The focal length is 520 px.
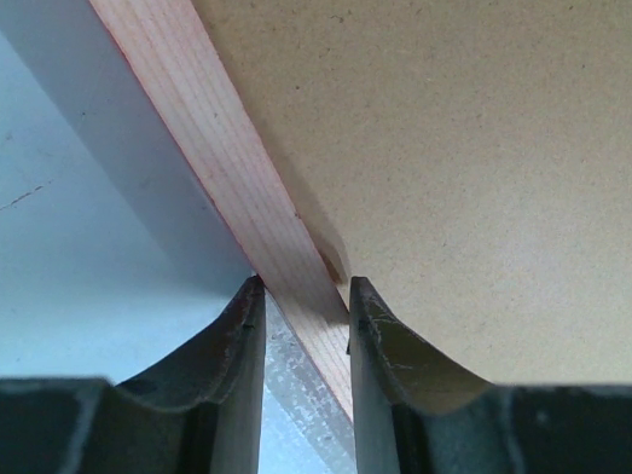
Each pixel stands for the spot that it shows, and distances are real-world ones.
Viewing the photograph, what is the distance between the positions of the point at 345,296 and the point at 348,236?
2.0 cm

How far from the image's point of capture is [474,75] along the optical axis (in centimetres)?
14.9

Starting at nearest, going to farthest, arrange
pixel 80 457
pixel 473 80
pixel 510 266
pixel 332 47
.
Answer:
1. pixel 80 457
2. pixel 332 47
3. pixel 473 80
4. pixel 510 266

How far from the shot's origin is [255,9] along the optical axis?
0.113 m

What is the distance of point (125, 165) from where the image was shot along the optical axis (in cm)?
11.8

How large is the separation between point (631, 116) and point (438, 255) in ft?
0.301

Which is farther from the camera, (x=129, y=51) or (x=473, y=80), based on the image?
(x=473, y=80)

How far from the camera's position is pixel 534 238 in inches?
7.73

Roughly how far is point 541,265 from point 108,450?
0.657ft

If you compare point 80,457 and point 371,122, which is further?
point 371,122

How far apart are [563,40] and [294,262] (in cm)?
10.8

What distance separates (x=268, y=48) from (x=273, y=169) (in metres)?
0.028

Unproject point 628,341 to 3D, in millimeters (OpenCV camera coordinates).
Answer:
(161, 54, 268)

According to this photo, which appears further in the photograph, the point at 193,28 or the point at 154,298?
the point at 154,298

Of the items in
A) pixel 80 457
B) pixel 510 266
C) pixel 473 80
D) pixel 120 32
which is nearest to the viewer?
pixel 80 457

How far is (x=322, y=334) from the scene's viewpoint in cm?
10.1

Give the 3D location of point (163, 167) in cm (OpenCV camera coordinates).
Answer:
(-3.6, -1.6, 12.2)

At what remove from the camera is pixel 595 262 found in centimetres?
22.1

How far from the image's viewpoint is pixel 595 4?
0.515 ft

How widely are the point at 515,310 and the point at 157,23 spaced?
0.172 meters

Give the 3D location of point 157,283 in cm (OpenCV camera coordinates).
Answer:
(-4.2, 1.2, 13.7)

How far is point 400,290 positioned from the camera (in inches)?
6.90

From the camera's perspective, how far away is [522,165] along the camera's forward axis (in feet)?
0.576
